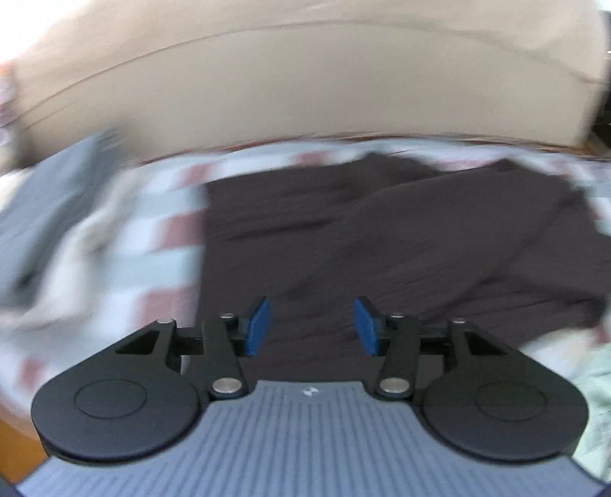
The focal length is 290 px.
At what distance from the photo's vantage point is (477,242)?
29.9cm

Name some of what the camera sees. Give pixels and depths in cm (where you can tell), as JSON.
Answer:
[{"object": "dark brown garment", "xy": [382, 237], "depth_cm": 31.5}, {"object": "pale green fabric", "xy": [596, 401]}]

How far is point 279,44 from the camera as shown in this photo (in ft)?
1.264

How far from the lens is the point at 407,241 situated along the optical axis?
12.16 inches

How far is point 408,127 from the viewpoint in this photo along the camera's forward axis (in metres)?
0.522

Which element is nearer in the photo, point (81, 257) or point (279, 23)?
point (81, 257)

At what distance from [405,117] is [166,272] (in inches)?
19.91

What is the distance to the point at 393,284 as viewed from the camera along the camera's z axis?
0.280m

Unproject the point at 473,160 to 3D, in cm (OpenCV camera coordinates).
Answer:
(30.8, -16.9, 46.0)

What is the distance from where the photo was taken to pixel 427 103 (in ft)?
1.572

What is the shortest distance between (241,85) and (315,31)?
164 mm

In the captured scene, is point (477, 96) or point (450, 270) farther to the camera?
point (477, 96)

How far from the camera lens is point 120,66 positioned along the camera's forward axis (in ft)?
1.171

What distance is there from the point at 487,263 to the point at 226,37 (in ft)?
1.685

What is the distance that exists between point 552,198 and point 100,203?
73.2 centimetres

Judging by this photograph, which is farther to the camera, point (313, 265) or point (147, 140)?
point (147, 140)

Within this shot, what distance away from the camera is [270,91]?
0.457m

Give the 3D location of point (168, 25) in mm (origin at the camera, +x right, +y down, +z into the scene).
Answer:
(-243, -379, 323)
